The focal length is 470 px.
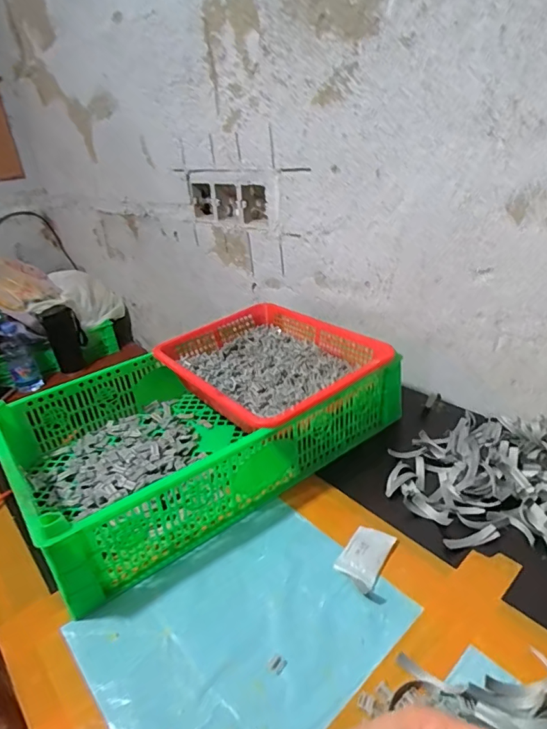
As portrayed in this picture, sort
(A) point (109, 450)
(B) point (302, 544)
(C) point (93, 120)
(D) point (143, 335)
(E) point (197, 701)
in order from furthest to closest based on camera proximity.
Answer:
(D) point (143, 335) > (C) point (93, 120) > (A) point (109, 450) > (B) point (302, 544) > (E) point (197, 701)

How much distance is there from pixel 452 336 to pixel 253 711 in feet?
1.654

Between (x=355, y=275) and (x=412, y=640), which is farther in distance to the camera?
(x=355, y=275)

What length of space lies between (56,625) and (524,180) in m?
0.650

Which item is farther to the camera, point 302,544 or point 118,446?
point 118,446

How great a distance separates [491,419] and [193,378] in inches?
15.66

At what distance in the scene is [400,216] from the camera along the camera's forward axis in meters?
0.650

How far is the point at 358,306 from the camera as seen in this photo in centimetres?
77.0

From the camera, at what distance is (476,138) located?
1.756 feet

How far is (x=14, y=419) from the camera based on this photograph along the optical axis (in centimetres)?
60.3

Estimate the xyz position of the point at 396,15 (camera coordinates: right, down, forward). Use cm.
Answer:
(14.4, -41.1, 55.4)

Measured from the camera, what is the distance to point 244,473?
20.32 inches

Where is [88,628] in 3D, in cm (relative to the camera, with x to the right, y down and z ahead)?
(-16.7, 23.7, 42.3)

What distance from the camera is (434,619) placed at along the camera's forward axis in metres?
0.401

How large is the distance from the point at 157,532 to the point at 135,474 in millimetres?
108

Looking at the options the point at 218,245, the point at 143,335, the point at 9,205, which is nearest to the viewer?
the point at 218,245

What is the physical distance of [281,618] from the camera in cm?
41.5

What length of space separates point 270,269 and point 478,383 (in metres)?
0.431

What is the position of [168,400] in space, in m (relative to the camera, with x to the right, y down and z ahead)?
(-0.165, 0.056, 0.737)

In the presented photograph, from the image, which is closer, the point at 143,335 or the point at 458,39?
the point at 458,39

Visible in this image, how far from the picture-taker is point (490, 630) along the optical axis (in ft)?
1.284

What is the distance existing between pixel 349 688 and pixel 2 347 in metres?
1.265

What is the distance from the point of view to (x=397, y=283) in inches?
27.51
